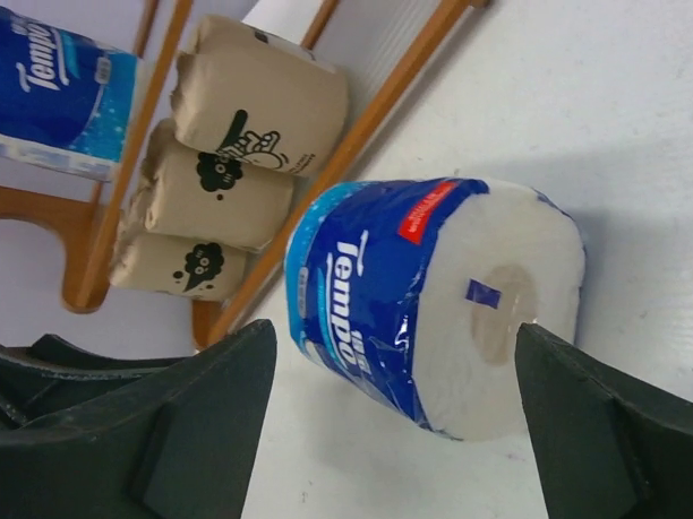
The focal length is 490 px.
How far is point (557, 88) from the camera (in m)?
0.259
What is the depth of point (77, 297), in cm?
51.3
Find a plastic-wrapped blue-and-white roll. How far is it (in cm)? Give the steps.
Pixel: (40, 89)
Endpoints: (20, 161), (58, 28)
Span in the image = √((58 − 20)² + (161 − 28)²) = 138 px
Physical span ≈ 10.3 cm
Distance from the camera = focal length × physical span ÷ span in the image = 490 × 10.3 ÷ 138 = 36.6 cm
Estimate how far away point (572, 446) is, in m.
0.101
